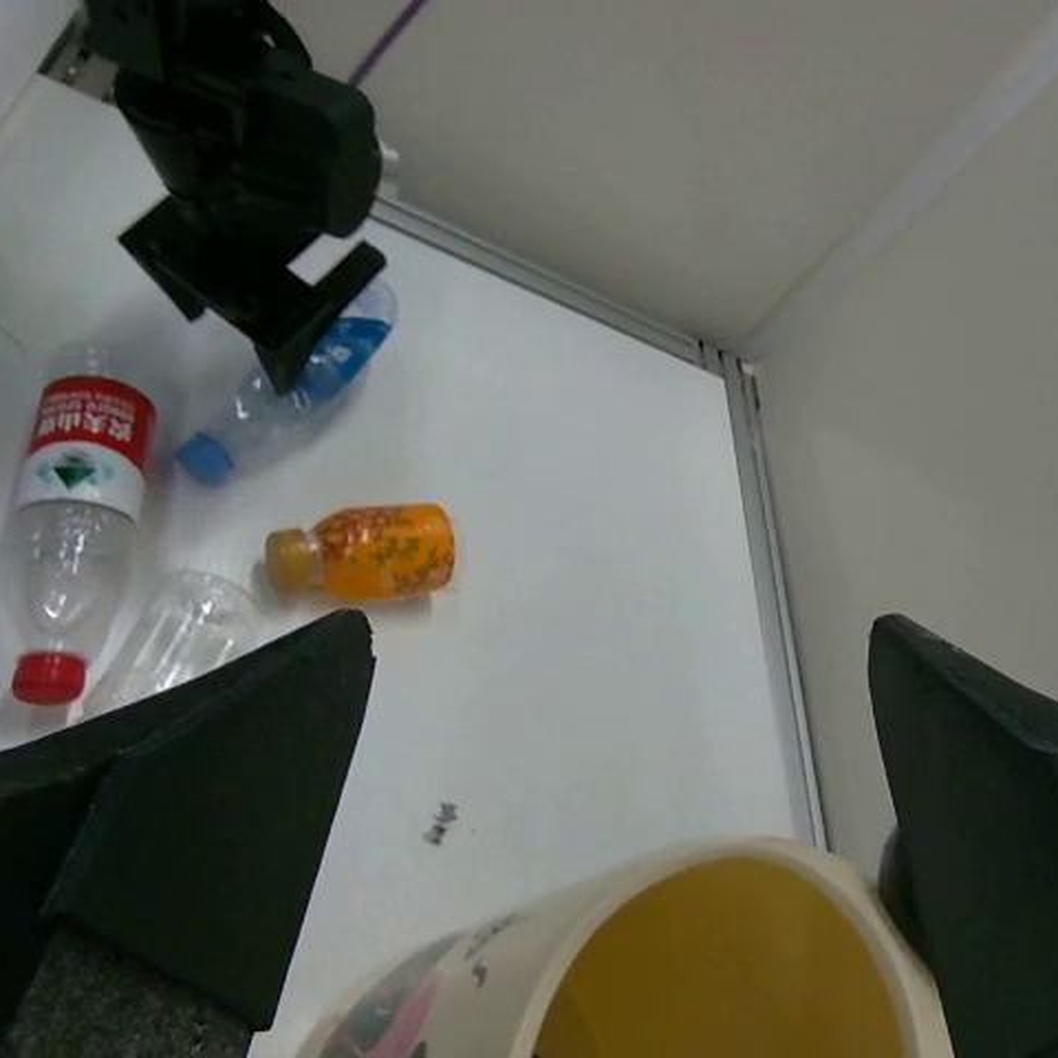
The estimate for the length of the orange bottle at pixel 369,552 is 12 cm.
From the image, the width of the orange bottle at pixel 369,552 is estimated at 6 cm.
